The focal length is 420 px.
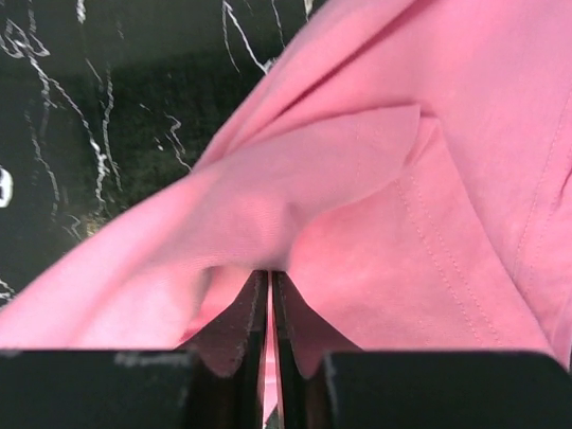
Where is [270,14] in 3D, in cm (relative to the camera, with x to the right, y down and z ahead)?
(-0.6, -7.7, 16.2)

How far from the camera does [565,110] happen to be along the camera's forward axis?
0.499 ft

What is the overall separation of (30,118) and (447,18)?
0.588 feet

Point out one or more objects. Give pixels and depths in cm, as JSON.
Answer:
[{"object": "pink t-shirt", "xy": [354, 180], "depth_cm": 15.6}]

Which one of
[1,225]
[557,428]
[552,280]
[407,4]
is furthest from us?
[1,225]

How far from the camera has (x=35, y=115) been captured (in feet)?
0.610

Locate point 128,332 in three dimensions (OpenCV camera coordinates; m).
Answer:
(-0.063, 0.047, 0.162)

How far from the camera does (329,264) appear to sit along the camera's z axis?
17.3 cm

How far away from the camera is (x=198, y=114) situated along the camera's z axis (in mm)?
175

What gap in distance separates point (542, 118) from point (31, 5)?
0.691 feet

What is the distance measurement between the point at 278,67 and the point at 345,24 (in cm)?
2.9

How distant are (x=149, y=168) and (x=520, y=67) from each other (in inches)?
5.96

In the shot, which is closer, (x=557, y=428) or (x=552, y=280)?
(x=557, y=428)

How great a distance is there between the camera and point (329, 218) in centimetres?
16.8

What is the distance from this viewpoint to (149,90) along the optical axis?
0.576 feet

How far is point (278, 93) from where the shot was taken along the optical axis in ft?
0.503

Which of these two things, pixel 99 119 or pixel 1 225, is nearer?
pixel 99 119

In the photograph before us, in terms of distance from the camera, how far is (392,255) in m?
0.170
